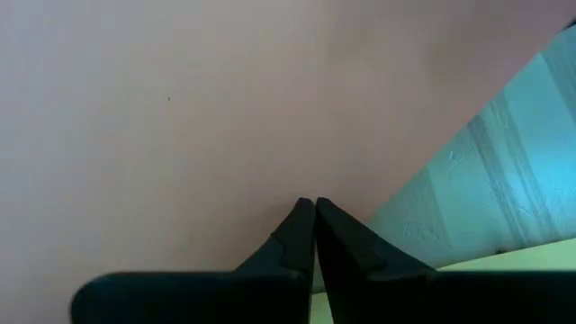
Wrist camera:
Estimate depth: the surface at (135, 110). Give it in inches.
Around 4.3 inches.

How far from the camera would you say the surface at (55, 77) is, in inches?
4.2 inches from the camera.

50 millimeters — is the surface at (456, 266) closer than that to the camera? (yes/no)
no

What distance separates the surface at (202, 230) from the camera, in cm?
10.7 centimeters or so.

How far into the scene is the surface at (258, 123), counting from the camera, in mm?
116 millimeters.

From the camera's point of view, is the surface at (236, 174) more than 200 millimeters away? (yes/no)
no

